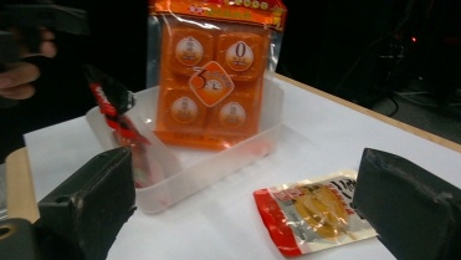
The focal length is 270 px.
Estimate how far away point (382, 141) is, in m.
0.399
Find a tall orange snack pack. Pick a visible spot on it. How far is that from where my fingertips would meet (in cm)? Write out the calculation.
Where the fingertips would meet: pixel (238, 164), depth ≈ 11.2 cm
Tall orange snack pack: pixel (214, 37), depth ≈ 35.9 cm
Ahead = object depth − fingertip depth = 35.9 − 11.2 = 24.7 cm
Right of the fingertips ≈ -1.2 cm
Down from the fingertips ≈ -15.4 cm
Distance = √(ahead² + right² + down²) = √(24.7² + (-1.2)² + (-15.4)²) = 29.1 cm
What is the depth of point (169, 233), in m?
0.296
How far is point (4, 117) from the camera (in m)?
1.201
